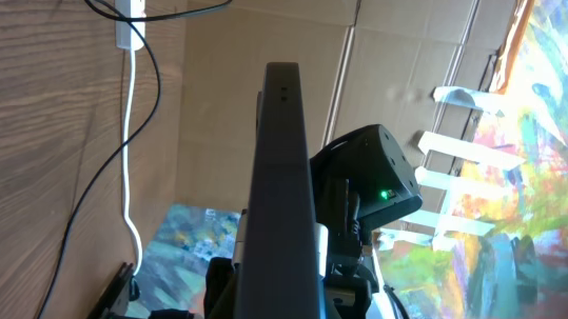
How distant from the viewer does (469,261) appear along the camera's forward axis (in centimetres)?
120.1

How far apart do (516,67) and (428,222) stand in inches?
20.50

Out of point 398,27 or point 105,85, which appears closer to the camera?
point 105,85

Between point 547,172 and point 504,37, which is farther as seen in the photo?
point 547,172

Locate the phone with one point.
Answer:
[280,191]

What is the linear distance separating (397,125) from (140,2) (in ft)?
2.526

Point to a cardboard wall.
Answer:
(242, 86)

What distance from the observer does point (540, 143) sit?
106.6 cm

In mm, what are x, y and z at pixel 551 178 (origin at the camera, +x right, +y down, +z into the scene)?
(835, 60, 1106)

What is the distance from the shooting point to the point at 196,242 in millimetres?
1129

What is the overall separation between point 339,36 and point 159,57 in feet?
1.587

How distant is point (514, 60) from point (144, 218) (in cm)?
106.3

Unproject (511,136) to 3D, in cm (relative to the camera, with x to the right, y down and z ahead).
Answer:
(67.9, -6.9, 105.4)

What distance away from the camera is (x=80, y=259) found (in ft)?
1.552

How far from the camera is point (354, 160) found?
0.247 metres

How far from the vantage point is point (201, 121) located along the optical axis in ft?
3.261

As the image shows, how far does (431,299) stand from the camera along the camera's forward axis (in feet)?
4.101

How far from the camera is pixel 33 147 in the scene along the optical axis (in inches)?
13.27
